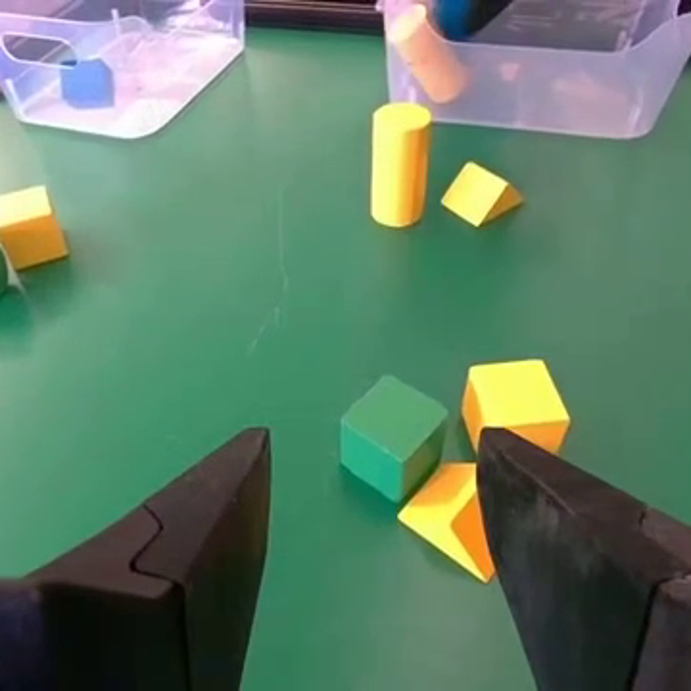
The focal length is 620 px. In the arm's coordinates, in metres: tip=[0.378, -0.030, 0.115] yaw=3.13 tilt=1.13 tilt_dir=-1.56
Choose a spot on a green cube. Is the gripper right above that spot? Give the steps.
Green cube: at (392, 432)
Spot straight below the gripper: (372, 687)
Offset right in the picture ≈ 0.010 m
Offset up in the picture ≈ 0.074 m
Picture right, in the arm's axes = (cos(yaw), sin(yaw)) = (cos(3.13), sin(3.13)) = (-1.000, 0.012)
Picture up, in the arm's axes = (-sin(yaw), cos(yaw)) = (-0.012, -1.000)
Move = offset right · picture right + offset up · picture up = 0.010 · (-1.000, 0.012) + 0.074 · (-0.012, -1.000) = (-0.011, -0.074) m
Target = tip + move = (0.378, -0.030) + (-0.011, -0.074) = (0.367, -0.104) m
Distance to move = √((-0.011)² + (-0.074)²) = 0.075 m
Lined up (within 0.02 m)? 0.075 ≥ 0.02, so no
